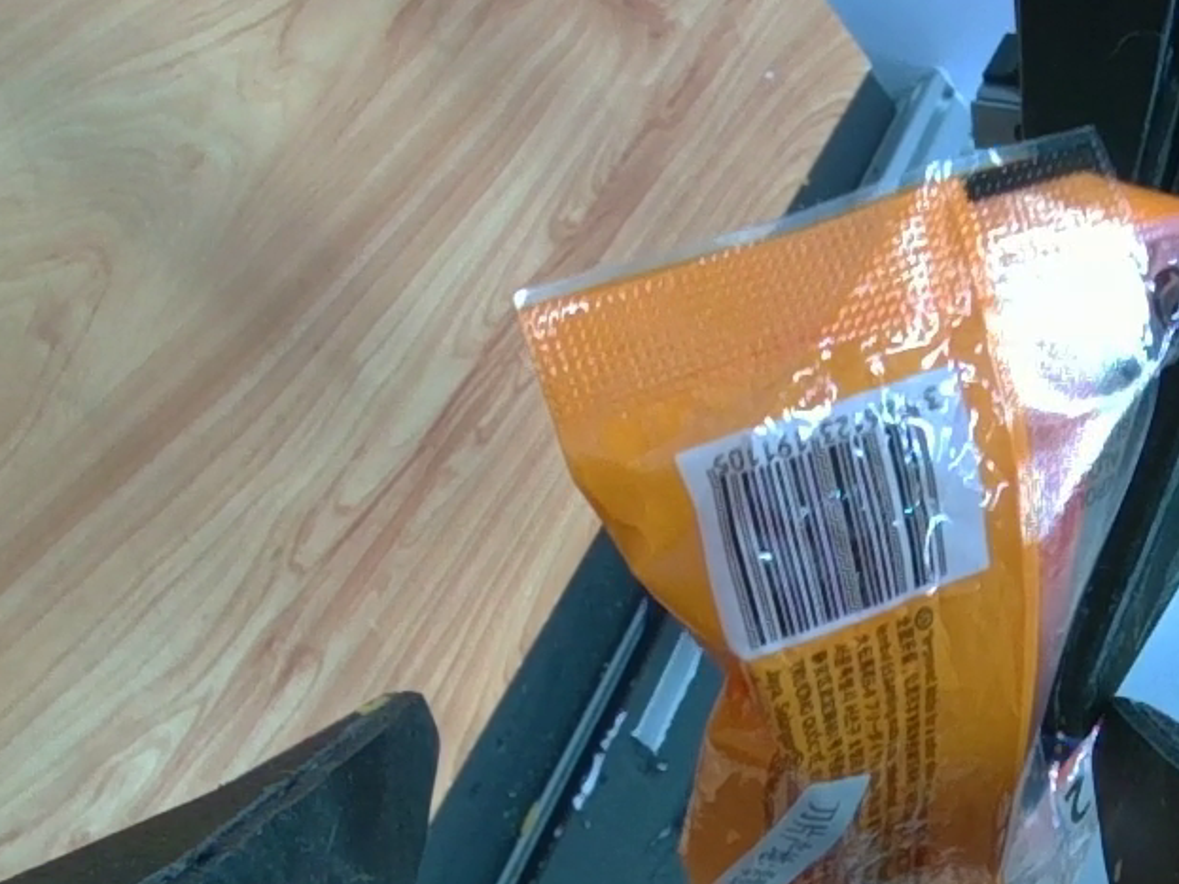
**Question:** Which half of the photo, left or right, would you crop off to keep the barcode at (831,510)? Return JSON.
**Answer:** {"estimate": "left"}

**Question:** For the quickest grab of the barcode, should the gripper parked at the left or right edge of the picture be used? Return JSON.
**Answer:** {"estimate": "right"}

